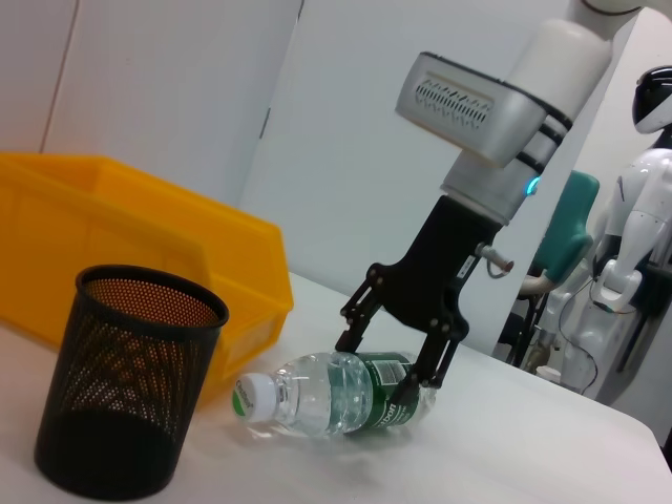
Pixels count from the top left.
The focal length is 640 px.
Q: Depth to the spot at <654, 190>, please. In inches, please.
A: Its depth is about 73.1 in.
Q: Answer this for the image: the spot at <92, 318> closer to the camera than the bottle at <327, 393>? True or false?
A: True
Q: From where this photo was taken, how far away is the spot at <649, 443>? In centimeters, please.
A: About 71.1 cm.
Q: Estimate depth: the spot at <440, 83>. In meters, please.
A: Estimated at 0.415 m.
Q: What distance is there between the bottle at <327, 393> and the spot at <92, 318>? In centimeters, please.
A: The distance is about 19.2 cm.
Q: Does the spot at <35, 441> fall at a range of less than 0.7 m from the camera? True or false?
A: True
